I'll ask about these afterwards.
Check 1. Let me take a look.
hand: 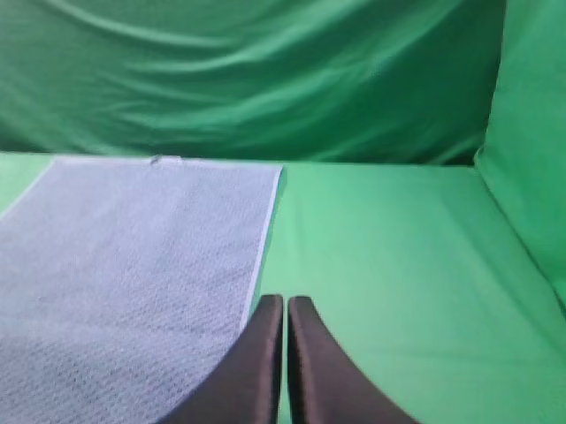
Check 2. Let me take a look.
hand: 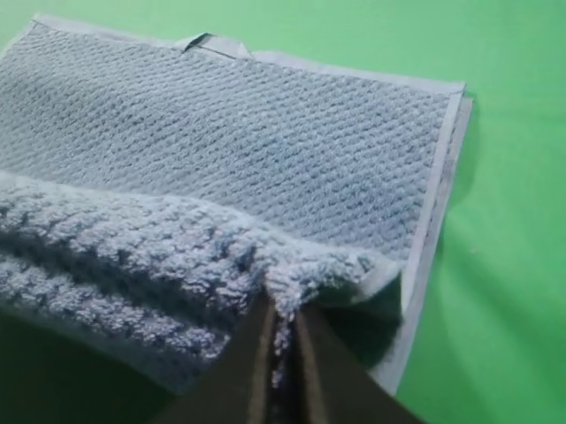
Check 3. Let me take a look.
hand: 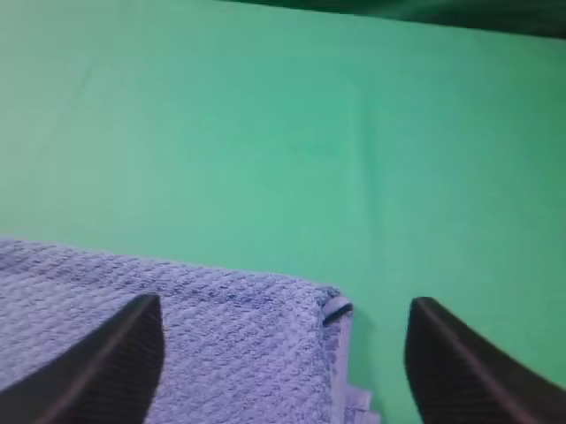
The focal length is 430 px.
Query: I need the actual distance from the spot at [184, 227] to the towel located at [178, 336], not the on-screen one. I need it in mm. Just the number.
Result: 91
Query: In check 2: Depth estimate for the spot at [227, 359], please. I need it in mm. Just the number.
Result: 84
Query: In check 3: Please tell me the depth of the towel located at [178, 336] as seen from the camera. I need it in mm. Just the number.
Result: 274
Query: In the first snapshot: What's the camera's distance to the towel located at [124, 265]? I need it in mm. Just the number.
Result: 550
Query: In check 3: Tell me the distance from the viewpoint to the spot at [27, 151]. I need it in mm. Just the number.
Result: 385
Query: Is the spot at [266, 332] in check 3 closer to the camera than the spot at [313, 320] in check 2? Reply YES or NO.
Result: NO
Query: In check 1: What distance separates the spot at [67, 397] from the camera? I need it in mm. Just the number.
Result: 396
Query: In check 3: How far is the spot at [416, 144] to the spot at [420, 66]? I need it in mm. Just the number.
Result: 92
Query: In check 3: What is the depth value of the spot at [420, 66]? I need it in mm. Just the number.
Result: 410
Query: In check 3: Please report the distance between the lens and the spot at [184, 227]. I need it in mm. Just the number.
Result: 337
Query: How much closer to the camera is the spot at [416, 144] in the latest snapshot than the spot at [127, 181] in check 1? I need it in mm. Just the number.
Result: 343
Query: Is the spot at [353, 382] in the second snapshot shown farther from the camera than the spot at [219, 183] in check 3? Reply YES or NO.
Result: NO
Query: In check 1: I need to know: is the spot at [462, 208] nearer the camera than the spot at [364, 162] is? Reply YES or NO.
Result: YES
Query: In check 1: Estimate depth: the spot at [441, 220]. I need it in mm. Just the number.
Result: 589
